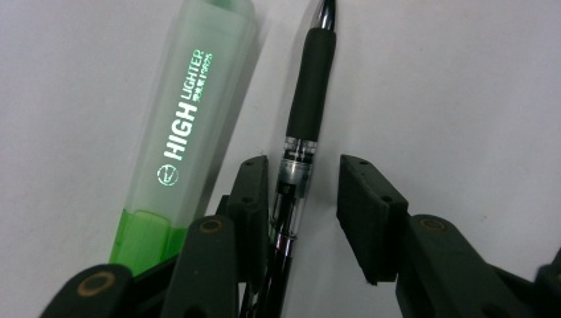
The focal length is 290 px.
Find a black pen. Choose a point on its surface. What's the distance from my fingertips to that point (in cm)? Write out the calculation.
Where the fingertips would meet: pixel (304, 178), depth ≈ 11.4 cm
Black pen: pixel (306, 110), depth ≈ 10.2 cm
Forward = object depth - fingertip depth = 10.2 - 11.4 = -1.2 cm
Right of the fingertips ≈ 0.0 cm
Down from the fingertips ≈ -2.5 cm
Total distance = √(forward² + right² + down²) = √((-1.2)² + 0.0² + (-2.5)²) = 2.8 cm
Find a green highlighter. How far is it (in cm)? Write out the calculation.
Pixel: (193, 109)
Edge pixels: (148, 124), (223, 145)
Span in the image = √((223 - 148)² + (145 - 124)²) = 78 px
Physical span ≈ 2.8 cm
Depth = focal length · physical span / span in the image = 290 · 2.8 / 78 = 10.4 cm
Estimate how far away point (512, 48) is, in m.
0.110
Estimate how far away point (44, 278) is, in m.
0.114
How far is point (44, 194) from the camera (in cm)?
11.1
